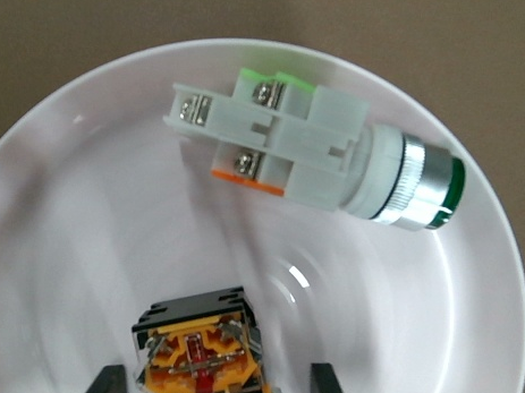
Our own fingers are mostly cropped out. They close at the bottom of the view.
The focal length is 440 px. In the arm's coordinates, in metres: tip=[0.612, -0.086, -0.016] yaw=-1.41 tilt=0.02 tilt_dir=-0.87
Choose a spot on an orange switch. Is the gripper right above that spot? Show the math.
Orange switch: pixel (203, 370)
Where the gripper would land: (217, 381)
Error right in the picture ≈ -0.002 m
Error up in the picture ≈ 0.021 m
Picture right, in the arm's axes = (cos(yaw), sin(yaw)) = (cos(-1.41), sin(-1.41)) = (0.160, -0.987)
Picture up, in the arm's axes = (-sin(yaw), cos(yaw)) = (0.987, 0.160)
Move = error right * picture right + error up * picture up = -0.002 * (0.160, -0.987) + 0.021 * (0.987, 0.160) = (0.020, 0.005) m
New position = tip + move = (0.612, -0.086) + (0.020, 0.005) = (0.632, -0.081) m
Length of the move = sqrt(0.020^2 + 0.005^2) = 0.021 m
Lined up (within 0.02 m)? 0.021 >= 0.02, so no
